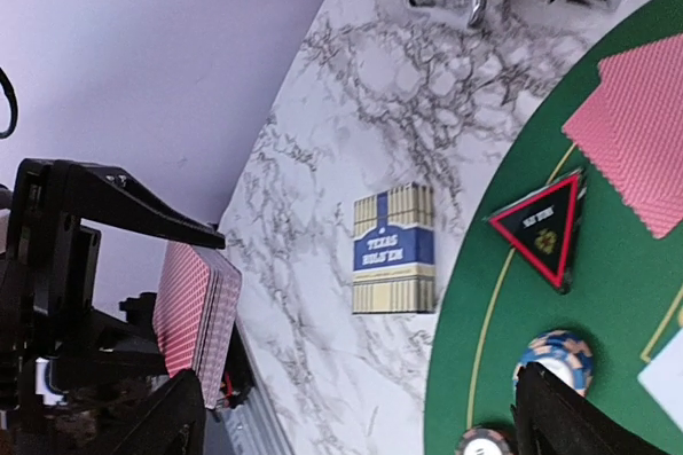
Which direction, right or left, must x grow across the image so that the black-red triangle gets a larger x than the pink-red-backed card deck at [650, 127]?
left

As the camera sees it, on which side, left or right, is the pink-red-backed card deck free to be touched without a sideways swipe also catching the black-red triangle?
right

